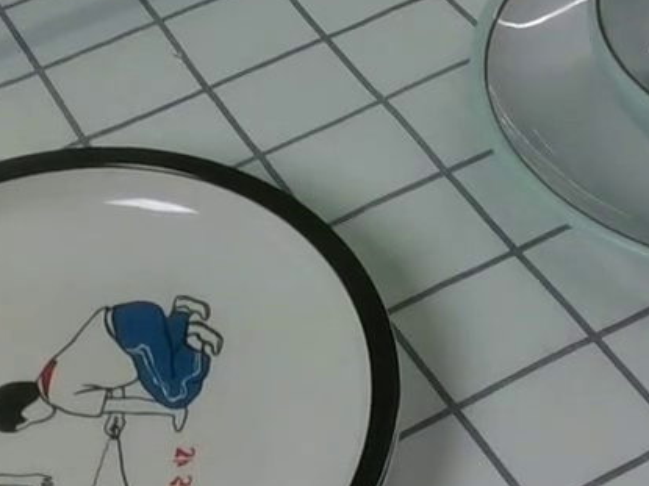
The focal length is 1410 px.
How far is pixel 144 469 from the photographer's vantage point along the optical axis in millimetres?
381

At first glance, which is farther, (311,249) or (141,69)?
(141,69)

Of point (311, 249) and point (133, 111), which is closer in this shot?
point (311, 249)

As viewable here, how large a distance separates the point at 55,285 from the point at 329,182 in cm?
9.4

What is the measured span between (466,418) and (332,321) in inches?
1.82

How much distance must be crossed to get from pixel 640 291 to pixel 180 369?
0.449ft

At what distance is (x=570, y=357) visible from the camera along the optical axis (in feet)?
1.329

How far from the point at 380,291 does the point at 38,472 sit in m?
0.115

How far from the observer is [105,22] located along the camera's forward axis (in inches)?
20.15

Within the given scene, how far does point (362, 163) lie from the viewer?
0.460m

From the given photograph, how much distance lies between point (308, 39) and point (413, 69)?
4.0 cm

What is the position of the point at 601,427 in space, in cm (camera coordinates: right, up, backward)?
(7.6, -5.1, -38.9)

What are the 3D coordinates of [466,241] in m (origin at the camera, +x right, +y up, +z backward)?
(0.044, 0.000, -0.436)

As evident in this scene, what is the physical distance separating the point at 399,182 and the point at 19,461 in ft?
0.495

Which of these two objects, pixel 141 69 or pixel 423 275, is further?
pixel 141 69

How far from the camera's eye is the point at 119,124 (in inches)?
18.79

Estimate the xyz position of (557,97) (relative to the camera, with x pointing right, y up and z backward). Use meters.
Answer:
(0.075, 0.047, -0.458)

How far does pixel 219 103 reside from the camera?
482 mm

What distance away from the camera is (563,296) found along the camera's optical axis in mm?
419

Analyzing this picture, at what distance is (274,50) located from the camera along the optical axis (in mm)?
498

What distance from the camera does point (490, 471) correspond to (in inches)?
15.02
